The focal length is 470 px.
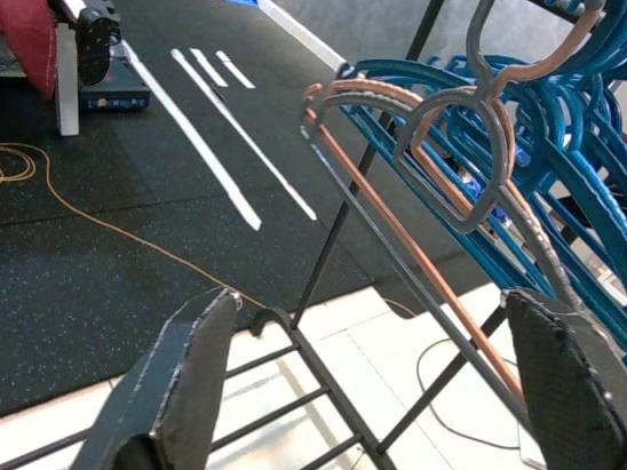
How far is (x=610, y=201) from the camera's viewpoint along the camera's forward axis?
0.250 metres

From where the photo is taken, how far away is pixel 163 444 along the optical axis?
6.7cm

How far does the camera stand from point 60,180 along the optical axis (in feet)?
3.639

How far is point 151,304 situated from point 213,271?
17.1 centimetres

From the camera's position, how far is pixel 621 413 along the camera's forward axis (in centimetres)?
6.4

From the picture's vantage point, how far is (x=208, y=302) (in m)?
0.094

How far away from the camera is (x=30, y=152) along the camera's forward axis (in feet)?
3.731

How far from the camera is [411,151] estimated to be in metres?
0.271

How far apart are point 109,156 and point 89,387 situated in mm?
647

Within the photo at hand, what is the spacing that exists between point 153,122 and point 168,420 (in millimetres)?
1454

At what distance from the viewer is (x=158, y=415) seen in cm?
6.7

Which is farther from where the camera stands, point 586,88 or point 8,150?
point 8,150

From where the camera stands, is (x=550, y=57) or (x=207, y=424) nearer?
(x=207, y=424)

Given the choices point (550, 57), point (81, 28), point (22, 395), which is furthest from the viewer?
point (81, 28)

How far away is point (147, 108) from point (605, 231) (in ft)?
4.686

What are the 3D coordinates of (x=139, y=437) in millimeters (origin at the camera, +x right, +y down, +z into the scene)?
(-24, 28, 65)

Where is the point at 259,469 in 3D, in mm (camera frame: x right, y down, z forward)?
(-97, 422, 825)

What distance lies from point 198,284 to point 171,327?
982 millimetres

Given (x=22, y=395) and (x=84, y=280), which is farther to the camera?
(x=84, y=280)

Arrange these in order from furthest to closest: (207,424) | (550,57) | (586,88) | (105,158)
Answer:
1. (105,158)
2. (586,88)
3. (550,57)
4. (207,424)

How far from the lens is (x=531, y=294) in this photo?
0.100 meters

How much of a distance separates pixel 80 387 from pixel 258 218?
0.623 metres

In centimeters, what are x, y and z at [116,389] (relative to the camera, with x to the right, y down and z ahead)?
(-3.2, 2.5, 7.7)
